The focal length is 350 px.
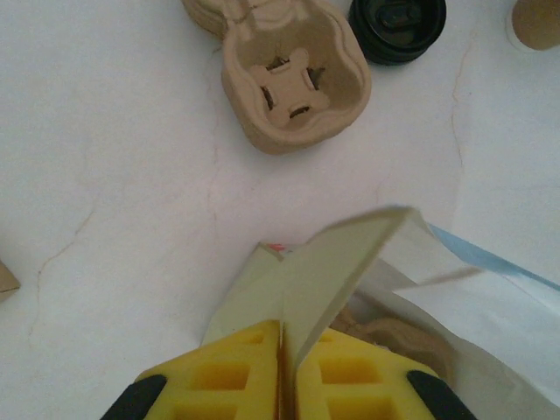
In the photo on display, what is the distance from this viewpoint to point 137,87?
0.320m

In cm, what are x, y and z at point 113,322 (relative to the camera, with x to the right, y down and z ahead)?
(-14.9, 10.1, 30.5)

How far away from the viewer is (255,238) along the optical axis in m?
0.330

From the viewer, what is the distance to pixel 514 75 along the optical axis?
0.388 metres

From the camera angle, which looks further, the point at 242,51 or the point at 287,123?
the point at 287,123

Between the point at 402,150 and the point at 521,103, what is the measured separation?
0.160 m

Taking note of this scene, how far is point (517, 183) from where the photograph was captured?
1.246 ft

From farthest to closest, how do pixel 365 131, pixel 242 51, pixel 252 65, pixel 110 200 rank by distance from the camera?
pixel 365 131, pixel 110 200, pixel 252 65, pixel 242 51

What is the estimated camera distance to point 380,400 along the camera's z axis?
0.058 metres

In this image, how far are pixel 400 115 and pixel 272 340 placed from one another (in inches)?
13.28

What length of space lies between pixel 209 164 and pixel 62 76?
153 millimetres

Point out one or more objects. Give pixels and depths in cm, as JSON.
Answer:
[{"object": "takeout coffee", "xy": [396, 26], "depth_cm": 33.9}, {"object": "empty carrier", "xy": [293, 83], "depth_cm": 30.1}]

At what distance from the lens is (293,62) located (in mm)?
301

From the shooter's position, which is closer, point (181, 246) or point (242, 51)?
point (242, 51)

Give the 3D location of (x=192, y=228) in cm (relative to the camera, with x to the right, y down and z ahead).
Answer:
(-8.2, 1.8, 32.1)

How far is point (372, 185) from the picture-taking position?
352 mm

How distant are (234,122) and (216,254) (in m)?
0.127

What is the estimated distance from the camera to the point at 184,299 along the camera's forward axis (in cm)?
31.6
